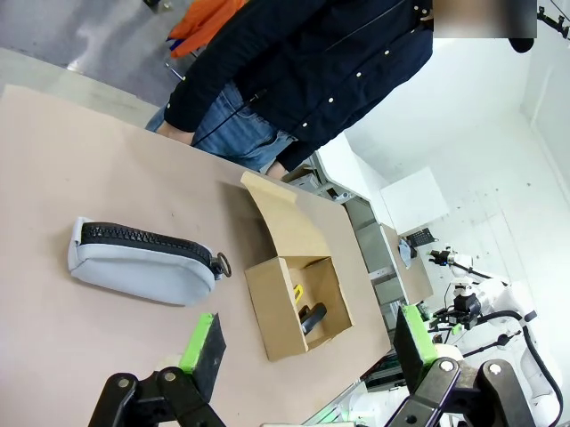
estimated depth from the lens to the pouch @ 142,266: 37.0 cm
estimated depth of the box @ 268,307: 58.6 cm
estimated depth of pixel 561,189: 248.2 cm
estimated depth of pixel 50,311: 29.3 cm
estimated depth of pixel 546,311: 239.4 cm
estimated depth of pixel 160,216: 50.5 cm
